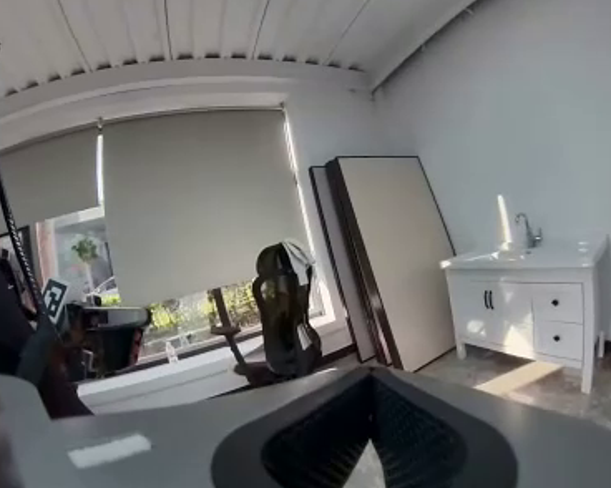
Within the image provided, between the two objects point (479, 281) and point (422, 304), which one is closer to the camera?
point (479, 281)

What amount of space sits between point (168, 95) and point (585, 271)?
3323 mm

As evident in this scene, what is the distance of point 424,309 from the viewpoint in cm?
185.6

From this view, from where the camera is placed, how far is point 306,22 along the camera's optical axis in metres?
1.800

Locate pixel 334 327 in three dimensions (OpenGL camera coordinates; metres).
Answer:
(0.254, -0.801, -2.330)

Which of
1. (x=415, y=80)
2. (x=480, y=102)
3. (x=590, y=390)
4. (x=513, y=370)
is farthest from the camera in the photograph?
(x=415, y=80)

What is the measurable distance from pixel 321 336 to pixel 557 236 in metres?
2.148

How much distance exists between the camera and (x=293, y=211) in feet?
8.441

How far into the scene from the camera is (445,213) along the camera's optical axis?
211.6 centimetres

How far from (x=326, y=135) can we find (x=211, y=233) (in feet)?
4.825

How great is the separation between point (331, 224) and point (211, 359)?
5.112ft

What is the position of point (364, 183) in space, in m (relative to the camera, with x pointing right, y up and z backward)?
(0.486, 0.521, -2.061)

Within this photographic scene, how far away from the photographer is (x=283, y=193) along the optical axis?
8.400 feet

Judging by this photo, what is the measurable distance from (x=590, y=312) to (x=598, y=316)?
34.7 centimetres

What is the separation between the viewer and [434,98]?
1.963m

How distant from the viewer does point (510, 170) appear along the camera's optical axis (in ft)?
4.629

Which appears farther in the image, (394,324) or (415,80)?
(415,80)

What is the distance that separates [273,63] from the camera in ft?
7.457

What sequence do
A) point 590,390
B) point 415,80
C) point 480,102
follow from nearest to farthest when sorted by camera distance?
point 590,390 < point 480,102 < point 415,80

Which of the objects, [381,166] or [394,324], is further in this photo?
[381,166]

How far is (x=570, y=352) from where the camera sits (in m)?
0.814

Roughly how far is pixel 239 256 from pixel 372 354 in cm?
152.2

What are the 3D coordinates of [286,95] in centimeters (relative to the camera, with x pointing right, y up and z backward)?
(-25.7, 152.0, -243.5)
